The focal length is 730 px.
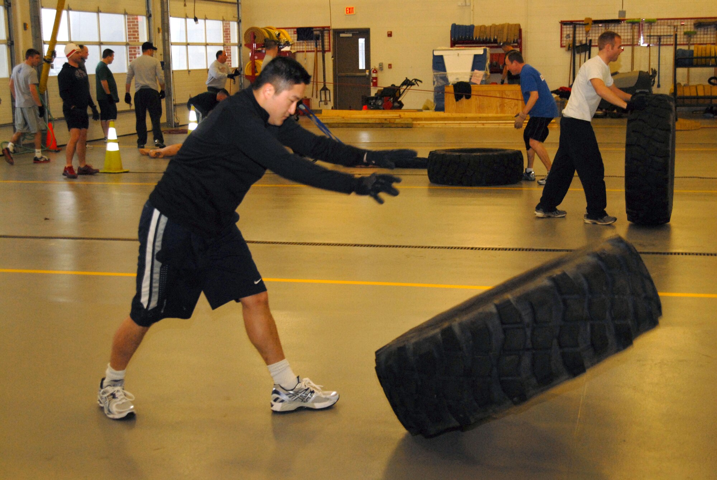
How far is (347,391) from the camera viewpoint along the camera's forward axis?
3.35 meters

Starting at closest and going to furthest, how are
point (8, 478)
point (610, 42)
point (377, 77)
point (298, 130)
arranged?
point (8, 478), point (298, 130), point (610, 42), point (377, 77)

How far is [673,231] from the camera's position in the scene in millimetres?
6449

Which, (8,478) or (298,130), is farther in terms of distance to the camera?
(298,130)

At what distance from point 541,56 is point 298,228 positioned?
15.5 m

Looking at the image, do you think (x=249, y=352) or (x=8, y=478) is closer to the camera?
(x=8, y=478)

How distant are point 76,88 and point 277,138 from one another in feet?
24.9

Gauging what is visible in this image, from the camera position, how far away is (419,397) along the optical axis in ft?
8.86

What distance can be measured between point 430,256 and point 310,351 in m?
2.18

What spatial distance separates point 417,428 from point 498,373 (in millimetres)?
460

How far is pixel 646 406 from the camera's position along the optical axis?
3.11 metres

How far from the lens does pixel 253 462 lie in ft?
8.99

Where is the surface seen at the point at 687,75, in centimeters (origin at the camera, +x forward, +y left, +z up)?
(1941, -878, 438)

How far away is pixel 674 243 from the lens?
6.04 metres

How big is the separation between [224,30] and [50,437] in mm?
19575

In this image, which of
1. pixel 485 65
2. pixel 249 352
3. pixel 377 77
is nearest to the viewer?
pixel 249 352

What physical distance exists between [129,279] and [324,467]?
2972 millimetres

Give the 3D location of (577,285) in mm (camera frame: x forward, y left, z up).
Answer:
(2492, -749, -156)

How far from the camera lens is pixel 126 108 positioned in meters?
16.5

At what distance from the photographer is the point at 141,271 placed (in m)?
2.95

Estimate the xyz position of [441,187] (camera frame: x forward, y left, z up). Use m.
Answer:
(9.01, -1.03, 0.65)

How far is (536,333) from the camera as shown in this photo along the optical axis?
248 centimetres

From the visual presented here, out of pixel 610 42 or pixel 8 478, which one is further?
pixel 610 42
